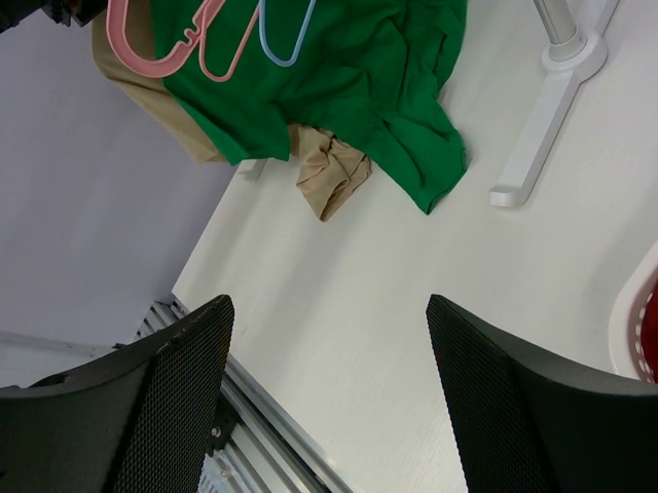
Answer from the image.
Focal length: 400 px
(1) I need to know: is pixel [392, 431] nearer the camera than pixel [419, 23] is? Answer yes or no.
Solution: Yes.
(2) I need to know: is pixel [394, 277] nearer the camera than pixel [613, 456] is? Answer yes or no.
Solution: No.
(3) I need to know: is pixel [455, 421] nearer the camera than pixel [113, 177] is? Answer yes or no.
Solution: Yes.
(4) How distant is pixel [113, 177] from pixel [394, 277], in mm? A rough figure will do.
Solution: 571 millimeters.
(5) What's the range from the camera to pixel [303, 157], in mm? A rough figure will do.
Solution: 656 millimeters.
(6) If you stretched a string from pixel [392, 431] straight to pixel [419, 23], how long would it be, in mm? A rough figure will do.
Solution: 563 millimeters.
